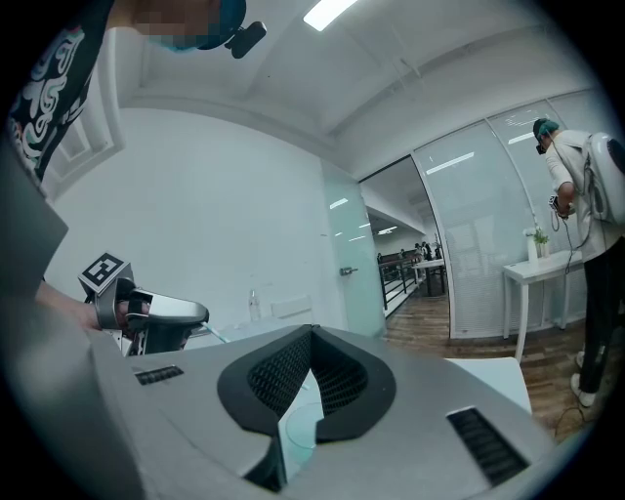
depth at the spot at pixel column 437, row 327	1477 millimetres.
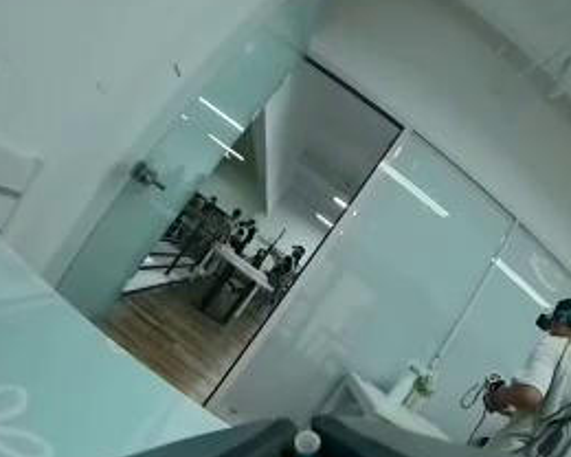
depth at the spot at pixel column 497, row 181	2163 millimetres.
